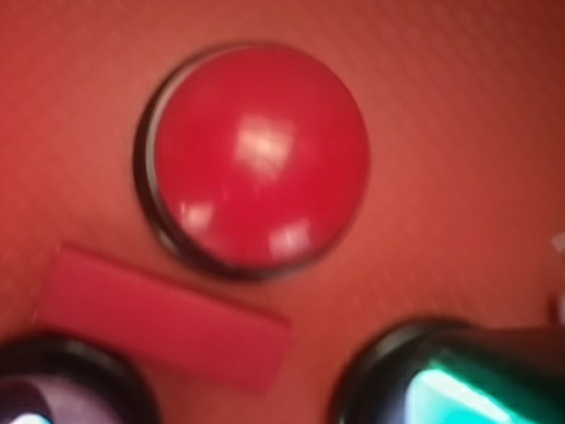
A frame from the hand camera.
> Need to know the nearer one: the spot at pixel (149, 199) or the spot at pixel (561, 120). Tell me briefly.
Closer: the spot at pixel (149, 199)
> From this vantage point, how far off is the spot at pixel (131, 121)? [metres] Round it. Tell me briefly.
Close to 0.18 metres.
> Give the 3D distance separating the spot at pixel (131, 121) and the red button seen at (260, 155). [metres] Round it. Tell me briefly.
Best guess: 0.06 metres.
